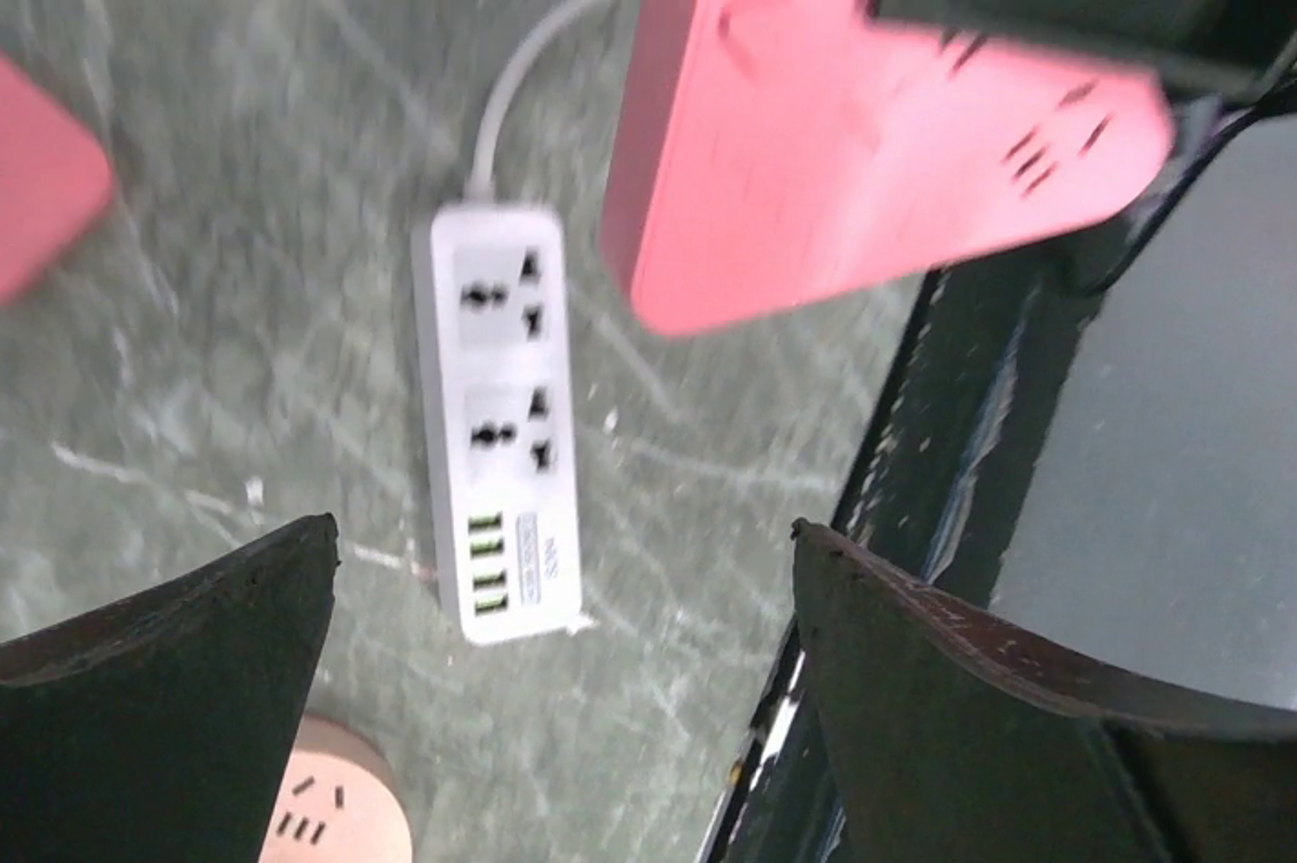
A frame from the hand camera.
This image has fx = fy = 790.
<question>In the real world, how wide is the white power strip, in cm? A rough figure will do. Format: JSON</question>
<answer>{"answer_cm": 5}</answer>
<question>For this image, determine the depth of the white power strip. Give it in cm. A rough figure will do. Format: JSON</question>
<answer>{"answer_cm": 28}</answer>
<question>How long would the white power strip be if I held it up to a ruler, in cm? A rough figure will do. Format: JSON</question>
<answer>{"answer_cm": 16}</answer>
